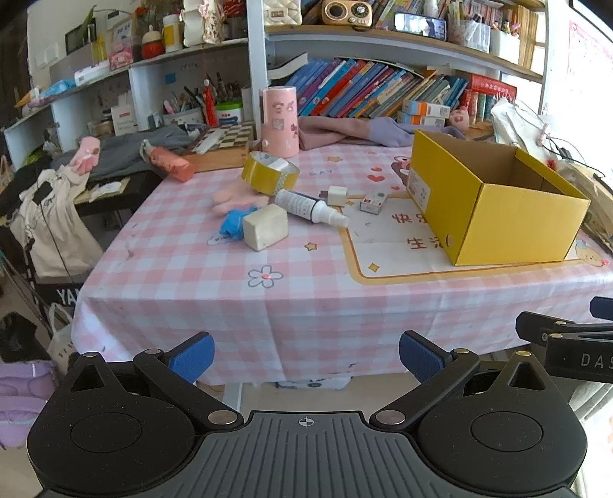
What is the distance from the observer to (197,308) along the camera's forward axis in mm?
299

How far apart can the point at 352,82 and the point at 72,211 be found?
0.816 m

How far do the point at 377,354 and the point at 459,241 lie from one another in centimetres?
17.9

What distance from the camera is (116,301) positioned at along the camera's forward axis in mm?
295

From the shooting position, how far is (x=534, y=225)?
0.281m

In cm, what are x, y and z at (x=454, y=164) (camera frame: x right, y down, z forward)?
(17.8, -12.2, 30.1)

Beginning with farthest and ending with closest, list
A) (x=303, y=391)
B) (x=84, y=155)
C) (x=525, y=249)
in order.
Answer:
(x=303, y=391)
(x=84, y=155)
(x=525, y=249)

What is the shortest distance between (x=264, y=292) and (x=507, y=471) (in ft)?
0.911

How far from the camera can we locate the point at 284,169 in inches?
16.97

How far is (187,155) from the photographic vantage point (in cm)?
52.7

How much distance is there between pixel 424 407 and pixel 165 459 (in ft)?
0.201

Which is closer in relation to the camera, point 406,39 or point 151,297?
point 151,297

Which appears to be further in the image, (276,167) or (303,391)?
(303,391)

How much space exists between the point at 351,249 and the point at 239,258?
0.137m

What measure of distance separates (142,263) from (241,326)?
16.5 centimetres

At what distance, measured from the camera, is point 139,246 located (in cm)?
36.8

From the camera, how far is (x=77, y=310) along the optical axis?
0.980 ft

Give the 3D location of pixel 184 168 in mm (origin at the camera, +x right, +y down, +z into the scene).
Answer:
(-245, -191, 511)

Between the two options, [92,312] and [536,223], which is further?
[92,312]

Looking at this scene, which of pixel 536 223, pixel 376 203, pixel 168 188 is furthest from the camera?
pixel 168 188

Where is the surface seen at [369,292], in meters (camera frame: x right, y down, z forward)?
(0.065, 0.030, 0.297)

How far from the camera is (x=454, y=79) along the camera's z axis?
0.689 meters

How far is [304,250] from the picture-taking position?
0.352m
